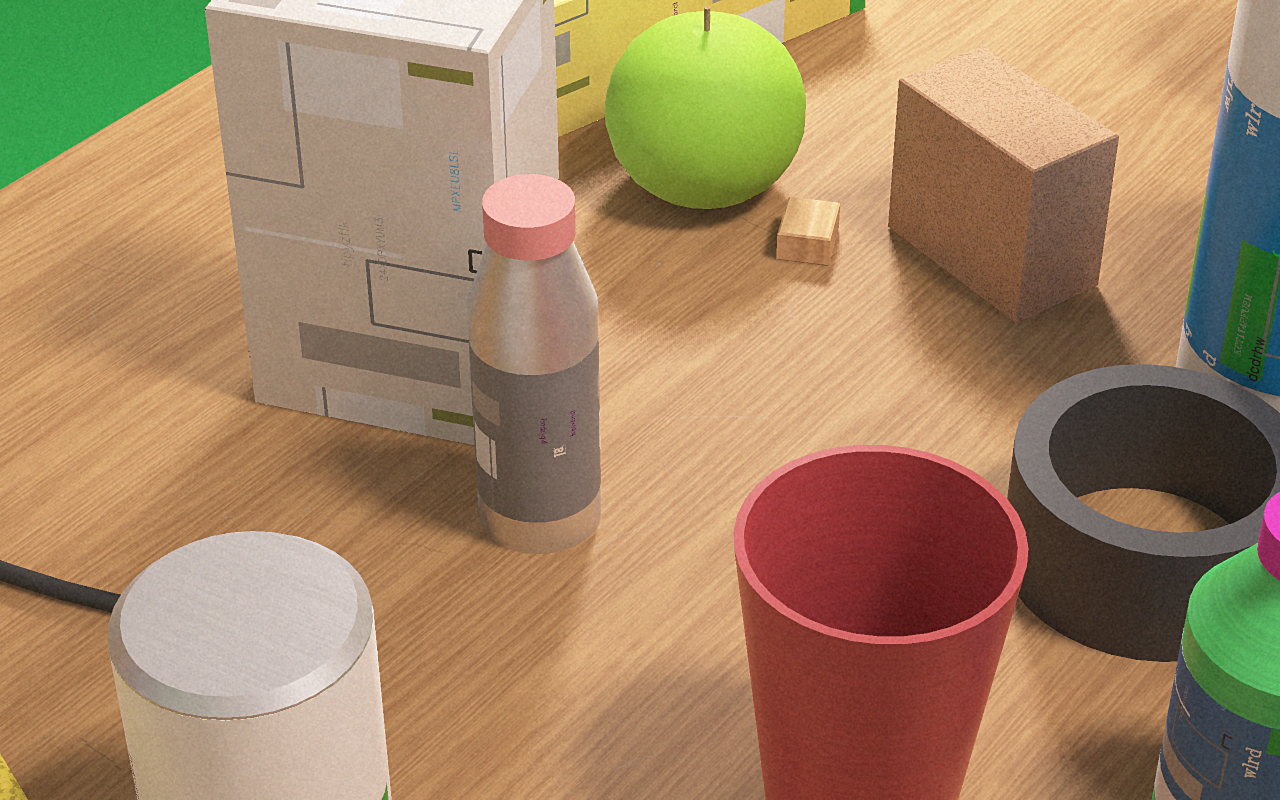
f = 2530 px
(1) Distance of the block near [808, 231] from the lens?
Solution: 101 centimeters
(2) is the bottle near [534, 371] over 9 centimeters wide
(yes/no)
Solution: No
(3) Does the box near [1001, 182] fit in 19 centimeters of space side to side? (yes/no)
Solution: Yes
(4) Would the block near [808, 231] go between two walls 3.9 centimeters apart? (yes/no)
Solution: Yes
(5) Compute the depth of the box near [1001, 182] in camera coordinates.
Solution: 96 centimeters
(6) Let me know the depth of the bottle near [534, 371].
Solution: 83 centimeters
